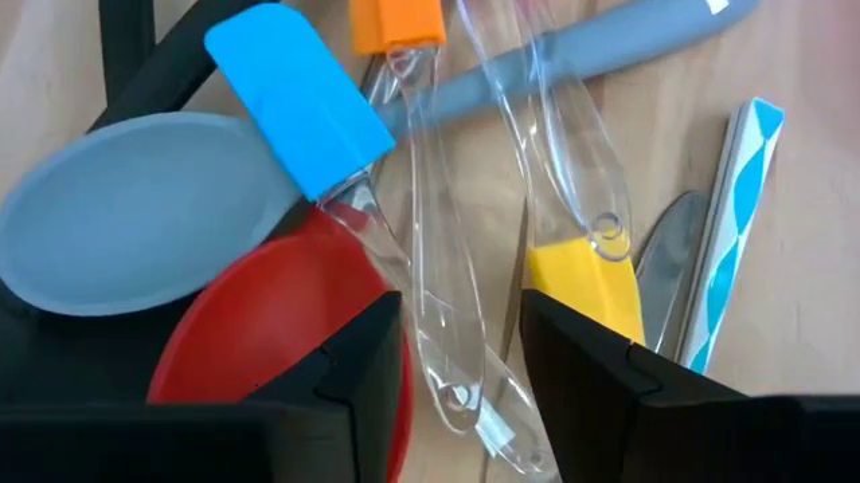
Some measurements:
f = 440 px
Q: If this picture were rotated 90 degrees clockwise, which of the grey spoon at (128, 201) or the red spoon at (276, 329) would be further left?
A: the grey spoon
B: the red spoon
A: B
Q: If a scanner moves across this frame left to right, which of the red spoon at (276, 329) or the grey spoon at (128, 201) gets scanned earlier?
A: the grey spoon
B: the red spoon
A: A
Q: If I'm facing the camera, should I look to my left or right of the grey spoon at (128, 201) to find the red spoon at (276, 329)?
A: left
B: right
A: A
